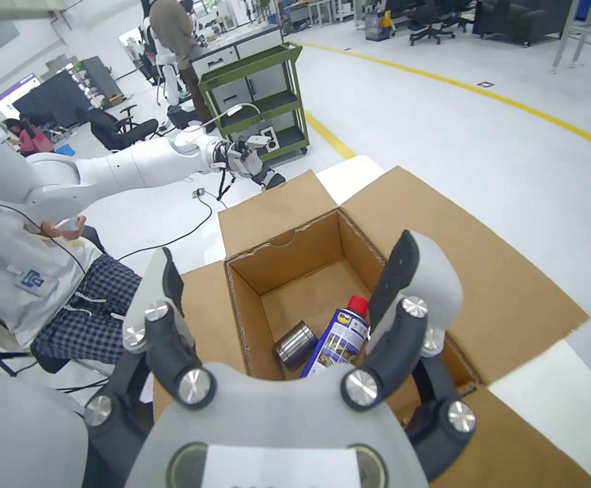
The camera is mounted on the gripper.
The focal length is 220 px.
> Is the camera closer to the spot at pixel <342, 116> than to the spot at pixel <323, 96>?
yes
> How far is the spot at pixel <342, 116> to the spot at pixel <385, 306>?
258 cm
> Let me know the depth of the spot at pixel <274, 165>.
196 cm
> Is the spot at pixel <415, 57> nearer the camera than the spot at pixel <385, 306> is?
no
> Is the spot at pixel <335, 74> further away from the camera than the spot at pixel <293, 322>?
yes
